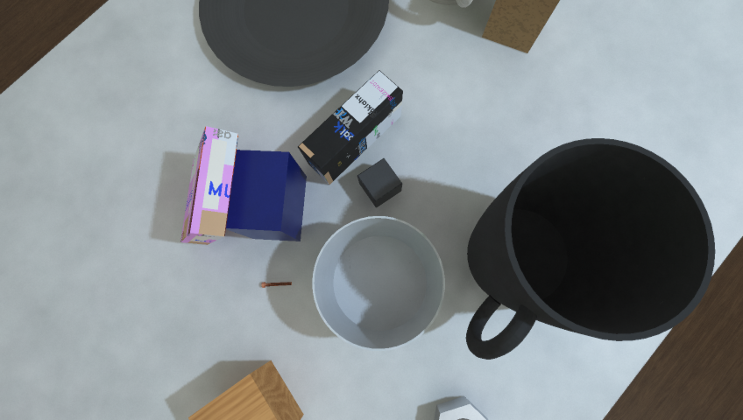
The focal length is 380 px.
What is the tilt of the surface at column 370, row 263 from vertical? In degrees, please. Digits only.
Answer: 90
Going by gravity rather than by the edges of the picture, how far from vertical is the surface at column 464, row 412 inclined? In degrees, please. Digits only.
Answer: 90
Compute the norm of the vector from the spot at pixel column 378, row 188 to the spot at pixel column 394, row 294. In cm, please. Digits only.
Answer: 9
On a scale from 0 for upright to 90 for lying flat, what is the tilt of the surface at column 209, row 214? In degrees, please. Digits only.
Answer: 58
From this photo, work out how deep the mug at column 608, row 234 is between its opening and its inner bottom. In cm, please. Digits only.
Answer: 12
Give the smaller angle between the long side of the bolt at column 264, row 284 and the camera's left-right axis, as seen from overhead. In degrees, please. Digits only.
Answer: 3
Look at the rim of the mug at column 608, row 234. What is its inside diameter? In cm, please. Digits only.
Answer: 9
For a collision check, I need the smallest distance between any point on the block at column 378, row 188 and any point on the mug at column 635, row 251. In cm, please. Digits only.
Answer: 6
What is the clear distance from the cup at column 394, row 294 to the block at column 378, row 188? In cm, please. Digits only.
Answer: 2
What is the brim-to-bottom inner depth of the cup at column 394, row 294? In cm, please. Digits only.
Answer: 6
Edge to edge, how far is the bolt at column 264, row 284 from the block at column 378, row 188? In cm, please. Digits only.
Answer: 9
